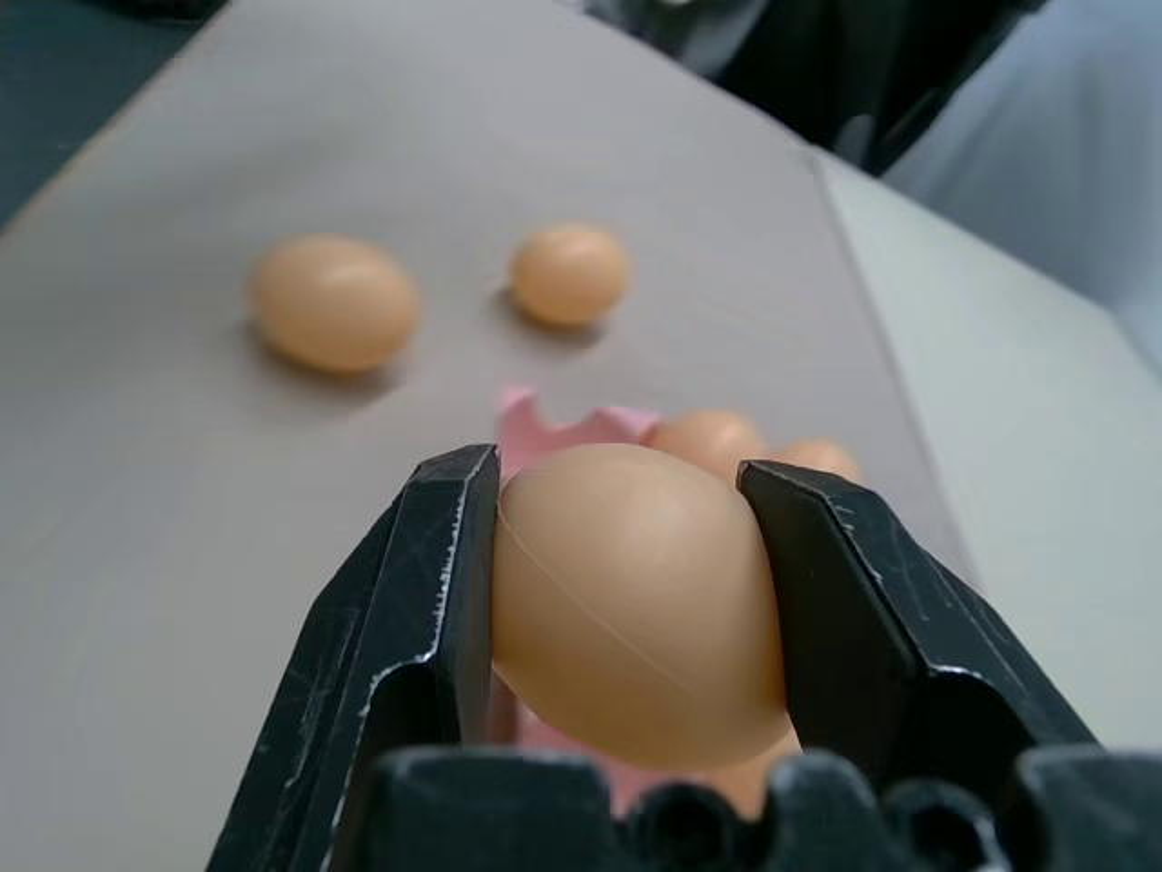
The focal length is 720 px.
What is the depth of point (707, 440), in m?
0.23
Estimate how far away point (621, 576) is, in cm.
7.9
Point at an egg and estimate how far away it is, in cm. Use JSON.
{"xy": [636, 622], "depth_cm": 7.8}
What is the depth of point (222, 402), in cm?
20.0
